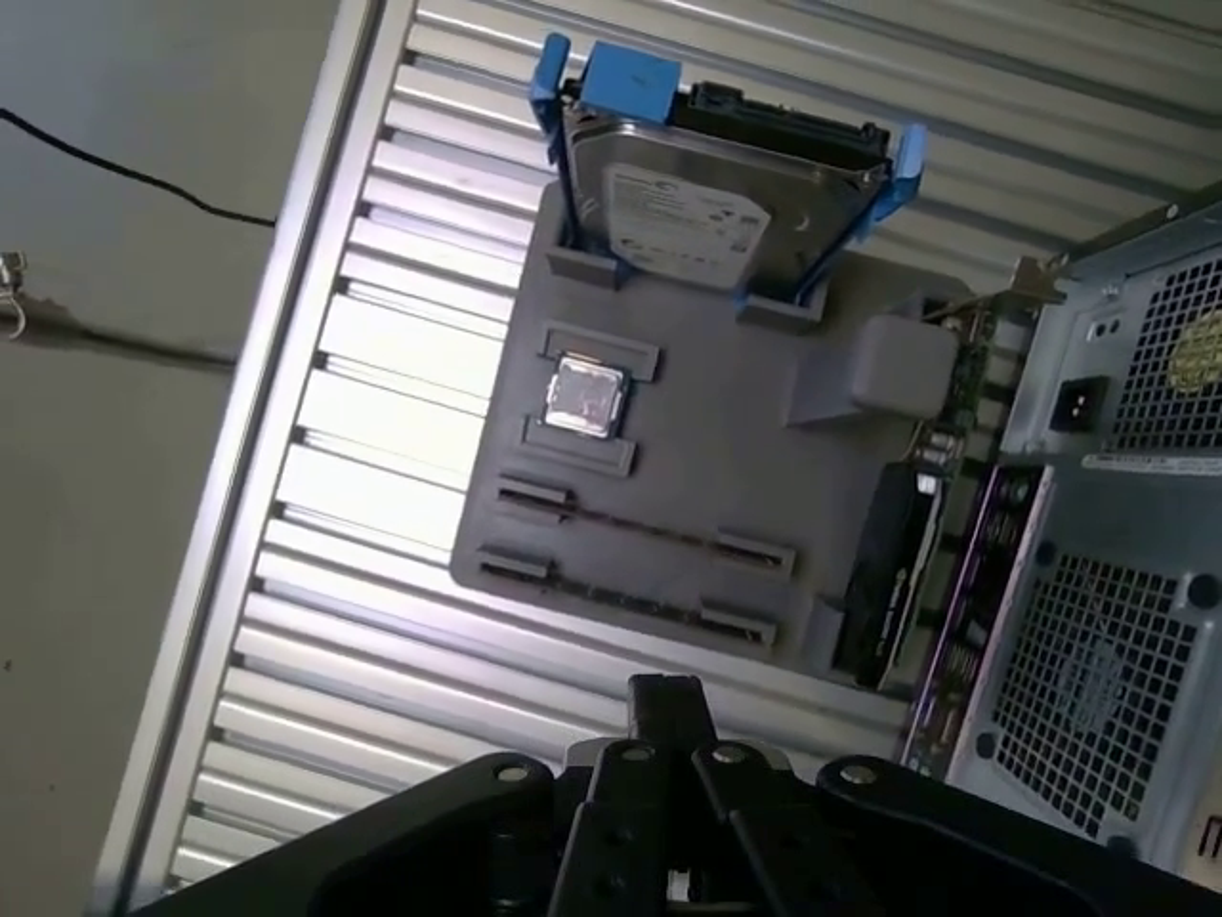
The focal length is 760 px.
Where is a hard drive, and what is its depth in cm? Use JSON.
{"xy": [715, 190], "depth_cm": 25.0}
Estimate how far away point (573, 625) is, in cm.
37.8
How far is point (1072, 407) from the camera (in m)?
0.34
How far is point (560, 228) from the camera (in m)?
0.33
